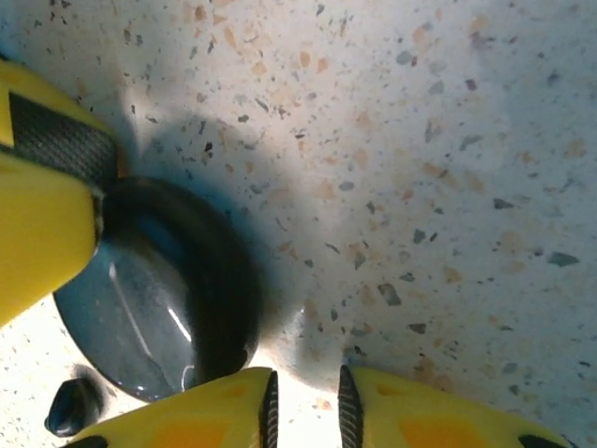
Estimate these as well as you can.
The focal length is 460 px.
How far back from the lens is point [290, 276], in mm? 91 millimetres.
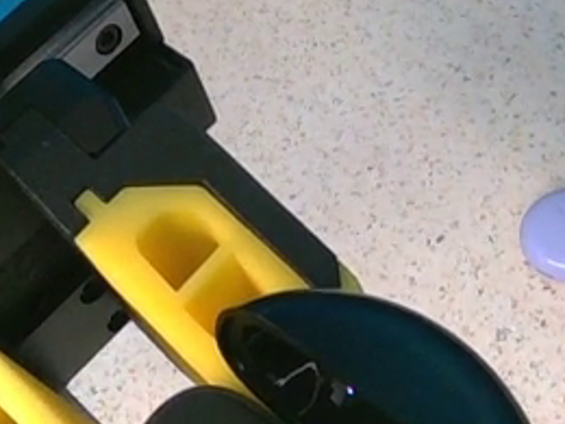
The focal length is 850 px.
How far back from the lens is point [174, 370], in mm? 495 millimetres.
